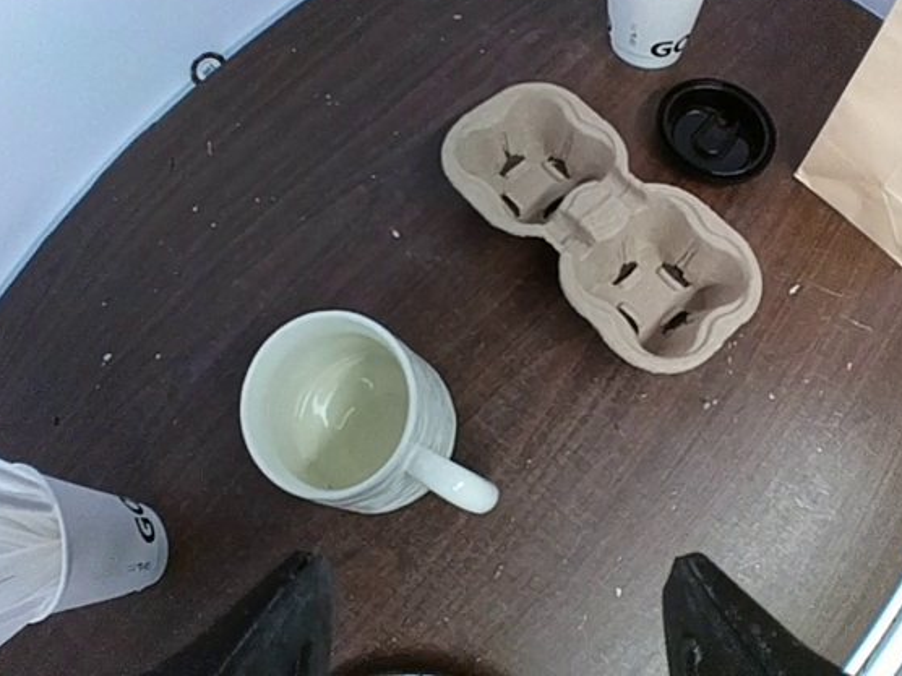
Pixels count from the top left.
how far till the fingertips are even with the mug at (346,410)
In mm, please. A rough figure will do. Digits only.
Answer:
194
Which way should the end effector shift to line up with the mug at (346,410), left or right?
Answer:
left
